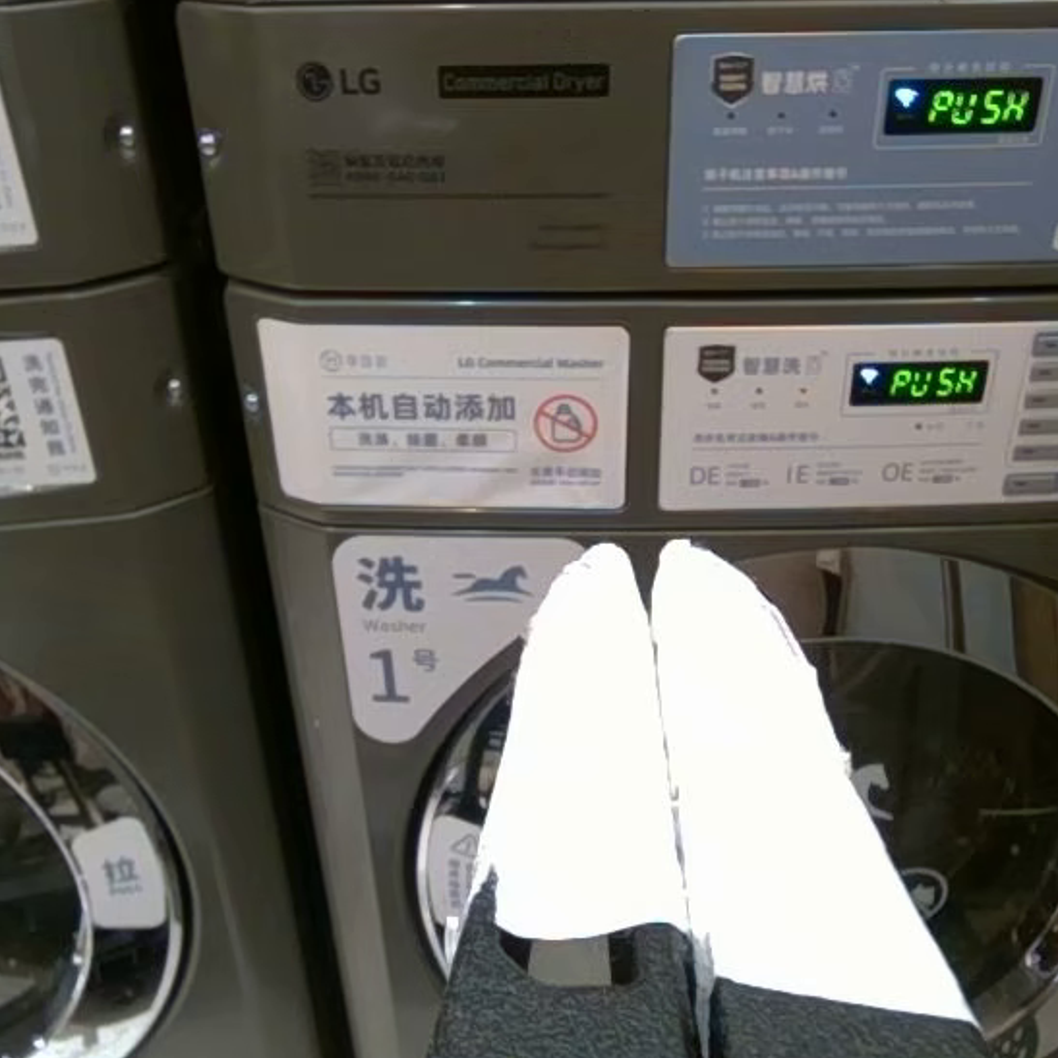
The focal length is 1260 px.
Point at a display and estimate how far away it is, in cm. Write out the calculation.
Pixel: (937, 103)
Edge pixels: (884, 107), (1040, 103)
Span in pixels = sqrt((1040 - 884)**2 + (107 - 103)**2) = 156 px
True span ~ 6.8 cm
Depth = focal length * true span / span in pixels = 1260 * 6.8 / 156 = 54.9 cm
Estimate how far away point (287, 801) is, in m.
0.876
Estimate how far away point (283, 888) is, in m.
0.907
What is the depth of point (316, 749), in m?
0.801
